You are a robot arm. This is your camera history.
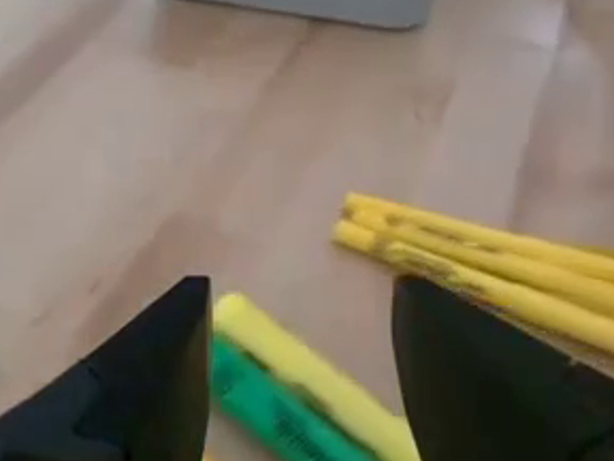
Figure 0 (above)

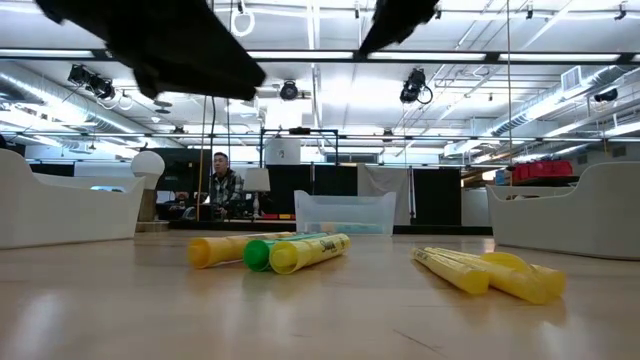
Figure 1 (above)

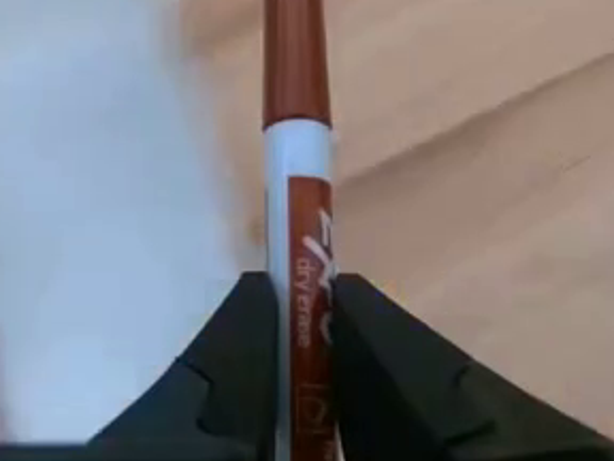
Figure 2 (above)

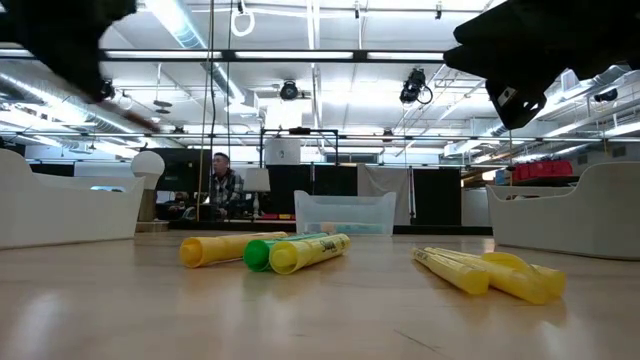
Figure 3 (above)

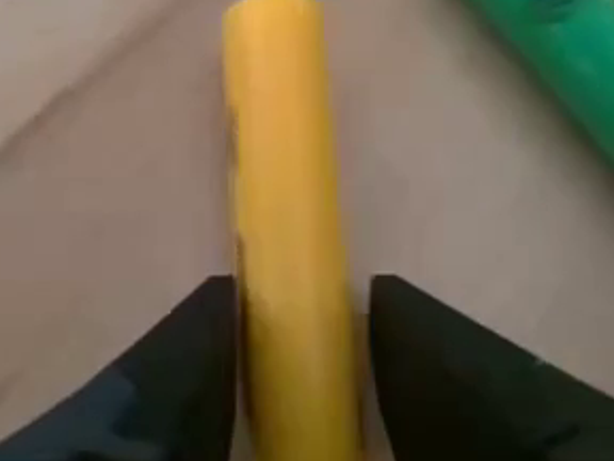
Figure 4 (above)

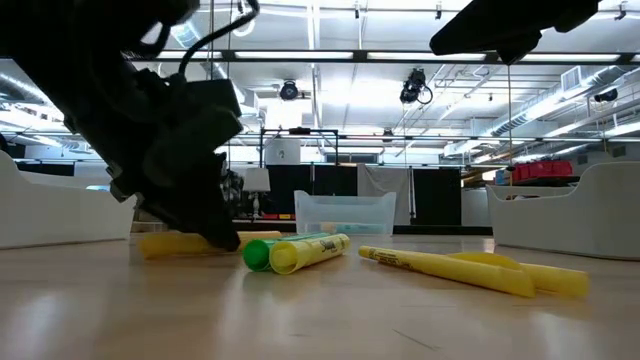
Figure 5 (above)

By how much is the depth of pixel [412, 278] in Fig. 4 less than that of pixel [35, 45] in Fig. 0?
267 millimeters.

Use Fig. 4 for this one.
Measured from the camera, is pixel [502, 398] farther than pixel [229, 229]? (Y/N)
N.

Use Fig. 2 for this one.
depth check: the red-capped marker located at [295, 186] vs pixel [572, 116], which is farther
Pixel [572, 116].

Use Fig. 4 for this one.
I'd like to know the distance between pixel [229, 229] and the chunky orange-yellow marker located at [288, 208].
21 millimeters.

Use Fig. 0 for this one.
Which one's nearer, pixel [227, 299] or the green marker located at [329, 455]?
The green marker located at [329, 455].

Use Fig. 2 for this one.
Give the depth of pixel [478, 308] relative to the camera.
262 millimeters.

